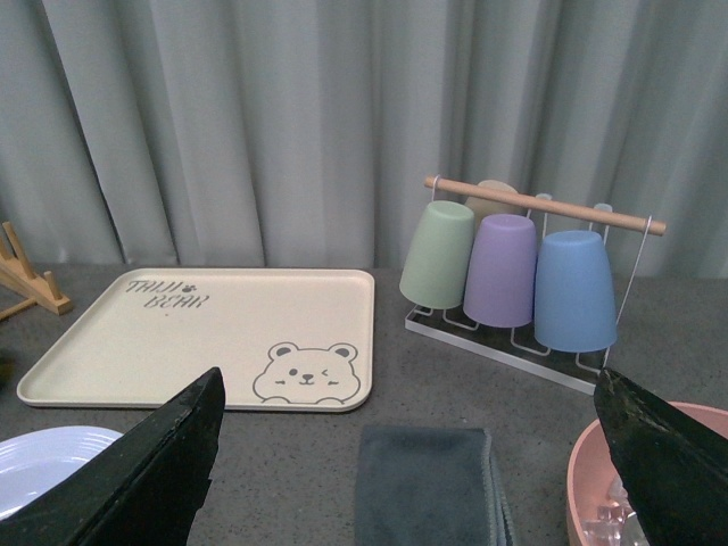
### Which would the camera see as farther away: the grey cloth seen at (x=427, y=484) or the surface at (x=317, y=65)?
The surface at (x=317, y=65).

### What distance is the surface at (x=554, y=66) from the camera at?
0.60 m.

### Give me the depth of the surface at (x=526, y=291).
0.46 m.

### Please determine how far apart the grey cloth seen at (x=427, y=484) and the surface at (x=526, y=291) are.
0.21 m.

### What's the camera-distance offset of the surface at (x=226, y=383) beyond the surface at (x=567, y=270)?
0.07 m.

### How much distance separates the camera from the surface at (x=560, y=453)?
0.41 m.

